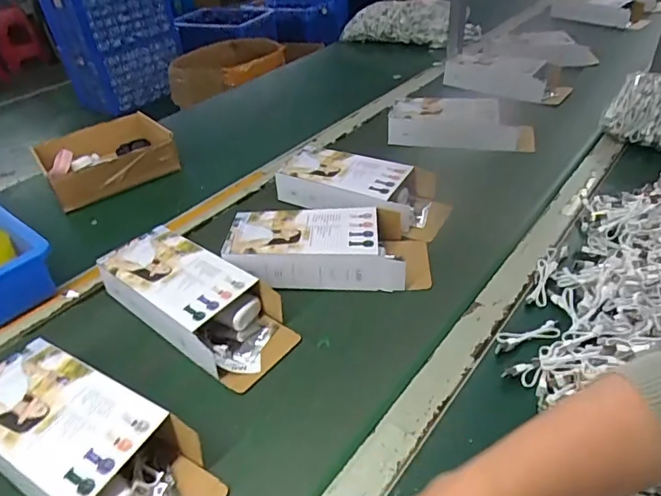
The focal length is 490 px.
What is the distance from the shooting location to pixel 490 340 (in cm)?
51.1

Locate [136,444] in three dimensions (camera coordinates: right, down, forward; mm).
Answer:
(-161, 162, 402)

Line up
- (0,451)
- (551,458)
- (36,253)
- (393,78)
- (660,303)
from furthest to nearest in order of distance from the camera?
1. (393,78)
2. (36,253)
3. (660,303)
4. (0,451)
5. (551,458)

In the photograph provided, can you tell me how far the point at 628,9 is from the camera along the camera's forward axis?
4.347 ft

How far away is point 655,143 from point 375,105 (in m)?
0.481

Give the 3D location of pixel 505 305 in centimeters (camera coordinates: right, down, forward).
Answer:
(20.0, 6.5, 55.5)

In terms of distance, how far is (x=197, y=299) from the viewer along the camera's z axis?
1.731 ft

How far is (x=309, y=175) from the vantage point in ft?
2.341

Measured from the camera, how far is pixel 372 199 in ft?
2.203

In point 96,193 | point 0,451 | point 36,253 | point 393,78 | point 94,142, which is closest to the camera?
point 0,451

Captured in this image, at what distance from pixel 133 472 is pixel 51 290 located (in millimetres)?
294

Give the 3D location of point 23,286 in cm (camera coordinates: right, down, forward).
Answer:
(-36.4, 4.6, 57.6)

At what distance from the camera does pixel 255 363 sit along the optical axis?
51.8 cm

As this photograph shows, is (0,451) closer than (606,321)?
Yes

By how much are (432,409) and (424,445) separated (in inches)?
1.57

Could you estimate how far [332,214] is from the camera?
0.627 metres

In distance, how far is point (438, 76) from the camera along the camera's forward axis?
3.496 ft

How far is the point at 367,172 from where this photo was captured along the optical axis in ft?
2.321

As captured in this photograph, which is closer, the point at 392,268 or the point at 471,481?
the point at 471,481

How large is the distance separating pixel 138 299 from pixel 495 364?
0.394 m

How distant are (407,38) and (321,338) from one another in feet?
3.526

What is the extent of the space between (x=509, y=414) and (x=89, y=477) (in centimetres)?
35.8

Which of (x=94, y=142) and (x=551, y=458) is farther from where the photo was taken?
(x=94, y=142)
